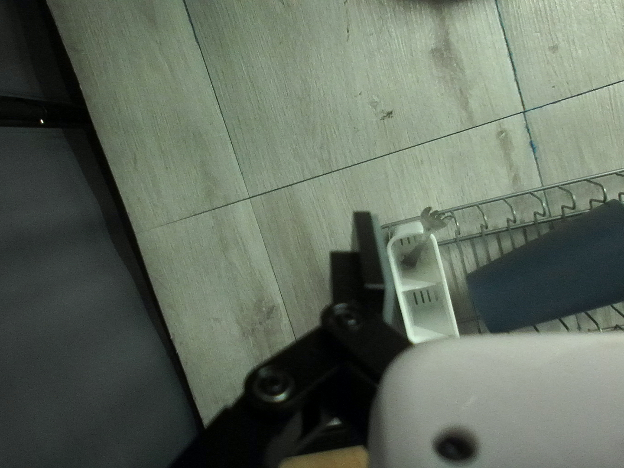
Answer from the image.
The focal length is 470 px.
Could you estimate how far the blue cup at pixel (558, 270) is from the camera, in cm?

Roughly 41.4 cm.

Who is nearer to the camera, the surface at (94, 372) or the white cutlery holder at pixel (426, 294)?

The white cutlery holder at pixel (426, 294).

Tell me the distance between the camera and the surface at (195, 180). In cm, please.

Roughly 55.5 cm.

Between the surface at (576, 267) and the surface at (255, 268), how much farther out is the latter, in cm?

Roughly 15.4 cm.

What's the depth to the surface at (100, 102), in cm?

Roughly 56.2 cm.

